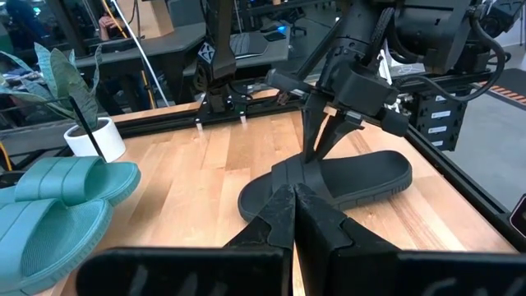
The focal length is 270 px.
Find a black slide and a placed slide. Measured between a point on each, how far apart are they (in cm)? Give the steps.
Black slide: at (358, 180), depth ~ 36.4 cm
Placed slide: at (77, 180), depth ~ 33.9 cm
Gap in the image plane ~ 36.9 cm
Depth gap = 36.4 - 33.9 = 2.5 cm
Distance = sqrt(gap in the image plane**2 + depth gap**2) = sqrt(36.9**2 + 2.5**2) = 37.0 cm
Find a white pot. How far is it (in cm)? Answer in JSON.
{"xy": [107, 136], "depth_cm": 56.7}
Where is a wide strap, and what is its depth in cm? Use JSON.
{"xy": [22, 214], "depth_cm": 28.6}
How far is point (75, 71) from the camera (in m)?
0.475
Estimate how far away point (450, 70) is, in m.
0.660
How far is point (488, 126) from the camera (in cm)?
212.0
